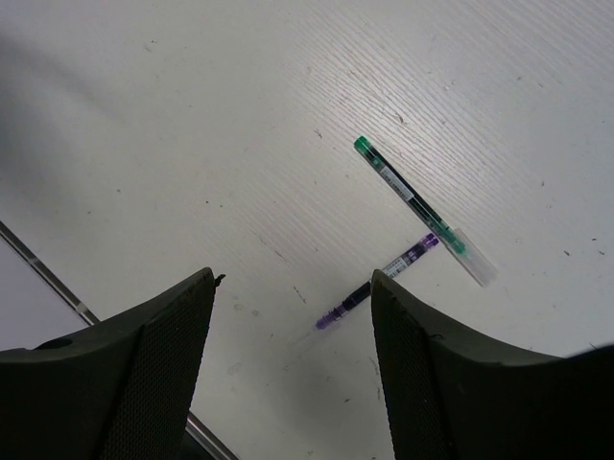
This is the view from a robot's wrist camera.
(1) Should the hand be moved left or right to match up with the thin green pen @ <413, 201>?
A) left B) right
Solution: B
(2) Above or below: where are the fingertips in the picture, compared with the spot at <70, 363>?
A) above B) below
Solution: A
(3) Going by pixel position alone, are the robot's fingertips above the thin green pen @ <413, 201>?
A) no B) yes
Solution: A
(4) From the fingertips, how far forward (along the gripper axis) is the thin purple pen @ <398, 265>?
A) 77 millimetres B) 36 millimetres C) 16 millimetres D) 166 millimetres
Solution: A
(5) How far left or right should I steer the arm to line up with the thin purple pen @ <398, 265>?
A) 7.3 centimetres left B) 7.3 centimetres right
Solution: B
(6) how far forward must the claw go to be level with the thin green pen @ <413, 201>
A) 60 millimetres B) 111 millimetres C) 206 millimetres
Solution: B
